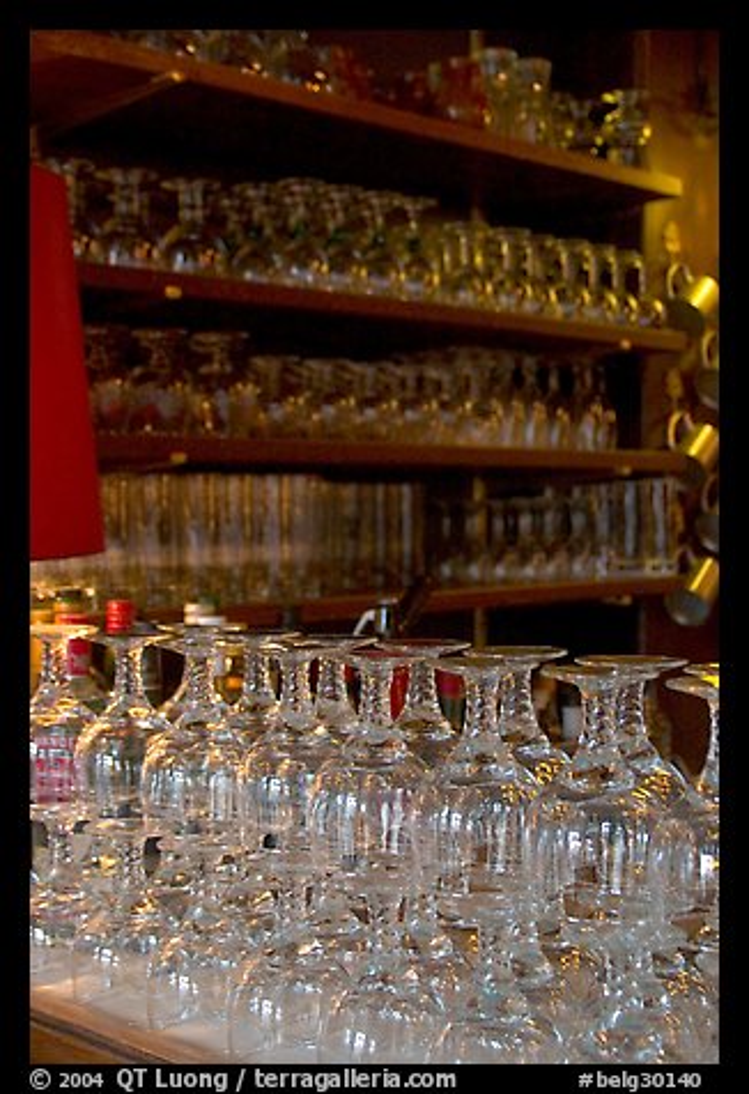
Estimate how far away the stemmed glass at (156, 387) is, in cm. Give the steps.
Endpoints: (159, 329), (157, 431)
Actual size ≈ 19.0 cm
Apparent size = √((159 - 157)² + (431 - 329)²) = 102 px
Focal length ≈ 1700 px
Distance from the camera = focal length · actual size / apparent size = 1700 · 19.0 / 102 = 316.7 cm
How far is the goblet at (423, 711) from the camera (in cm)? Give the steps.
Endpoints: (434, 639), (429, 767)
Actual size ≈ 9.9 cm
Apparent size = √((434 - 429)² + (767 - 639)²) = 128 px
Distance from the camera = focal length · actual size / apparent size = 1700 · 9.9 / 128 = 131.5 cm
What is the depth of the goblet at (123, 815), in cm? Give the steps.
Endpoints: (123, 636), (113, 987)
Actual size ≈ 30.9 cm
Apparent size = √((123 - 113)² + (987 - 636)²) = 351 px
Distance from the camera = focal length · actual size / apparent size = 1700 · 30.9 / 351 = 149.7 cm
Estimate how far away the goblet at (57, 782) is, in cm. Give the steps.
Endpoints: (59, 626), (57, 974)
Actual size ≈ 32.3 cm
Apparent size = √((59 - 57)² + (974 - 626)²) = 348 px
Distance from the camera = focal length · actual size / apparent size = 1700 · 32.3 / 348 = 157.8 cm
